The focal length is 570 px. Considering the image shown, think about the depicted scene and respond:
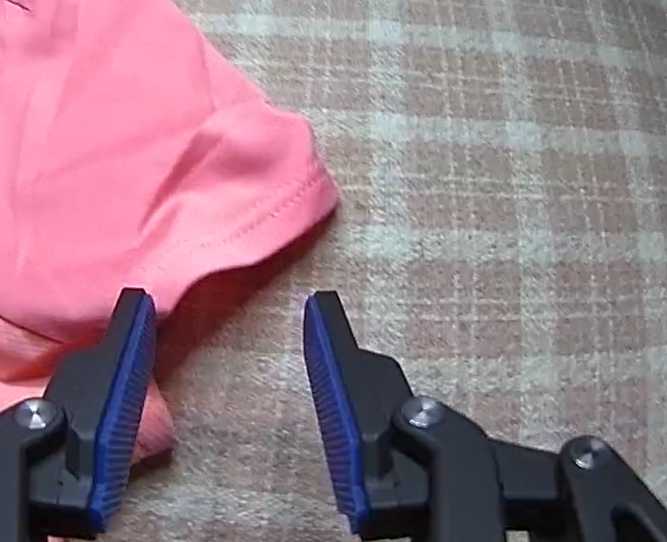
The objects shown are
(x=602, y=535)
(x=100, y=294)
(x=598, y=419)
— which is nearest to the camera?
(x=602, y=535)

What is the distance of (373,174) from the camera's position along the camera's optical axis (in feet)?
0.735

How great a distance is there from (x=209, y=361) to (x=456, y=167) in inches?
4.82

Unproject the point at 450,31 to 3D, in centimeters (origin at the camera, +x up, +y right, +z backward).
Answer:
(10.8, 5.8, -24.8)

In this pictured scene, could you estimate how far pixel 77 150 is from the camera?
170mm

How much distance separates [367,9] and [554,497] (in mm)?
227

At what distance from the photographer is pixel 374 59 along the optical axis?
0.783 feet

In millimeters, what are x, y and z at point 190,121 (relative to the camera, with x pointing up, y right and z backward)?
(48, -46, -177)

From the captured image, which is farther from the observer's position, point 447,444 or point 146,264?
point 146,264

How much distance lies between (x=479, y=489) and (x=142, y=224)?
0.421 feet

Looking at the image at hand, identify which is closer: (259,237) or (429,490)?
(429,490)

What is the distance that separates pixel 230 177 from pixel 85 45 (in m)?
0.077

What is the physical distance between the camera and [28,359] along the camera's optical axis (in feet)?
0.501

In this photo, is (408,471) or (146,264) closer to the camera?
(408,471)

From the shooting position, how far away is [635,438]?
0.692 ft

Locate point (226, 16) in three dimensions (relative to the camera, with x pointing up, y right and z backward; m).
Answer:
(0.113, -0.046, -0.236)

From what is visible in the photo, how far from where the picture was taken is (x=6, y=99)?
17.6cm

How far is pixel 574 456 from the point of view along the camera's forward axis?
8.1 centimetres

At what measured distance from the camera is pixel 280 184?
178 mm

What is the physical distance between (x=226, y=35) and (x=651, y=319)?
0.226 meters

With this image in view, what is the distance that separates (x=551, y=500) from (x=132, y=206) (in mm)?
140

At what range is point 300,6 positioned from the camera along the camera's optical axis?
0.242 metres

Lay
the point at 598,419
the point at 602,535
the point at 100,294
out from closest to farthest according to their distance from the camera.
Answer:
the point at 602,535
the point at 100,294
the point at 598,419
